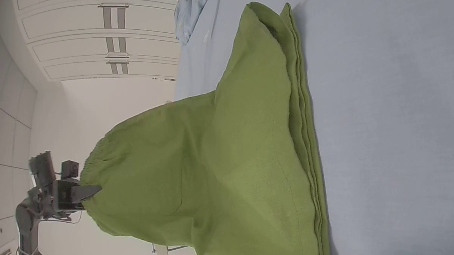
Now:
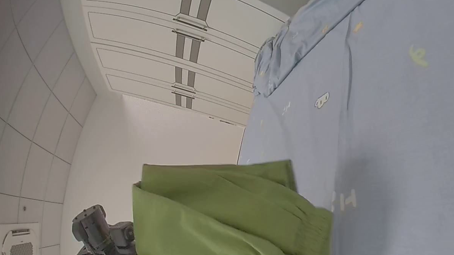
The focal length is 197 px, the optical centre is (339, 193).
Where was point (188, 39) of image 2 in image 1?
[114, 9]
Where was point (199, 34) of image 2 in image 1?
[123, 2]
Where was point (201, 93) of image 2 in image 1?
[134, 55]
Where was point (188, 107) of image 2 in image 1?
[125, 73]
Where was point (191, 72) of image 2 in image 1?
[121, 38]
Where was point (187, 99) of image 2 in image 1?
[122, 65]
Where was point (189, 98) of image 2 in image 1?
[124, 63]
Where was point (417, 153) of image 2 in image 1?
[226, 53]
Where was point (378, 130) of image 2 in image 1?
[218, 47]
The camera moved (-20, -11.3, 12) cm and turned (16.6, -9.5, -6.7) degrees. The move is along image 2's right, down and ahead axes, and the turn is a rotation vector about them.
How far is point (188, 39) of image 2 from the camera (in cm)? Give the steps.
Match in image 1: (114, 9)
Lens distortion: too large to triangulate
Depth by eye ≈ 91.0 cm
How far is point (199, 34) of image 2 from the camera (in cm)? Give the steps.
Match in image 1: (123, 2)
Lens distortion: too large to triangulate
Depth by eye ≈ 89.4 cm
